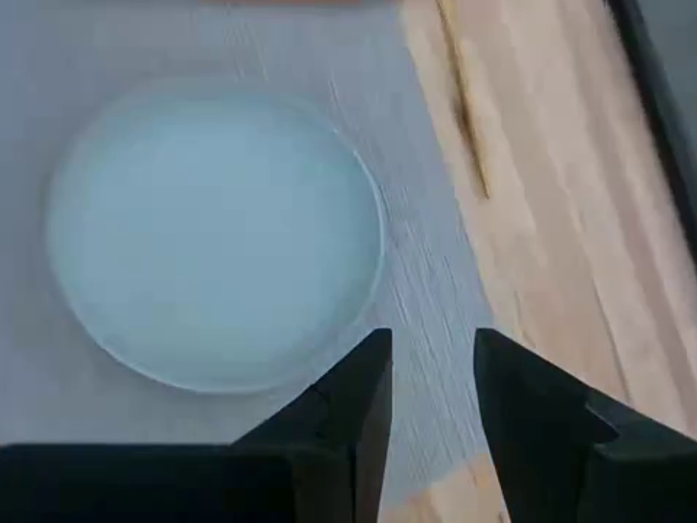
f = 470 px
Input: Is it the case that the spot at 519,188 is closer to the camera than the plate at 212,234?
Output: No
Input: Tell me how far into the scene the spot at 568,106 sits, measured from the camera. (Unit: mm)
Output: Around 431 millimetres.
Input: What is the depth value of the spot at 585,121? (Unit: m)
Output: Its depth is about 0.437 metres.
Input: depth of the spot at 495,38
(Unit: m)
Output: I'd estimate 0.414 metres.
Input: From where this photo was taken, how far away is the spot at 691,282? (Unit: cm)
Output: The depth is 45.8 centimetres.
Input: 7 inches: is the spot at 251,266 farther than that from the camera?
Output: Yes
